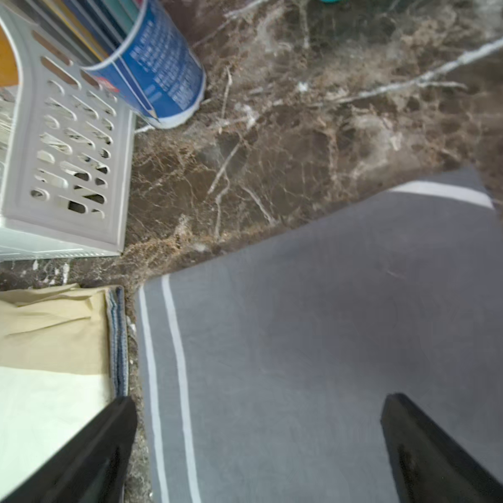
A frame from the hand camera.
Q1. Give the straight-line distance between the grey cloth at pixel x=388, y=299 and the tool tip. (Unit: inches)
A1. The fingertips are 4.2 inches from the grey cloth at pixel x=388, y=299.

